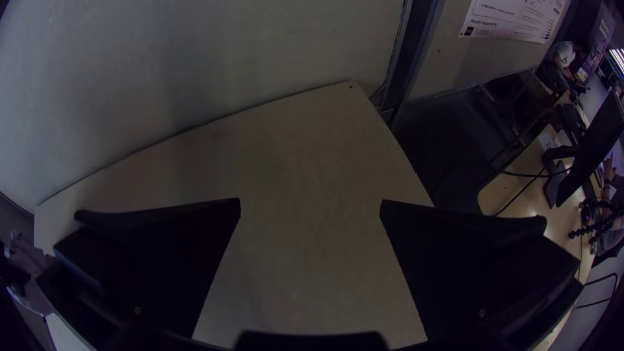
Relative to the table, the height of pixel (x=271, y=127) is 0 mm.
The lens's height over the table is 334 mm.
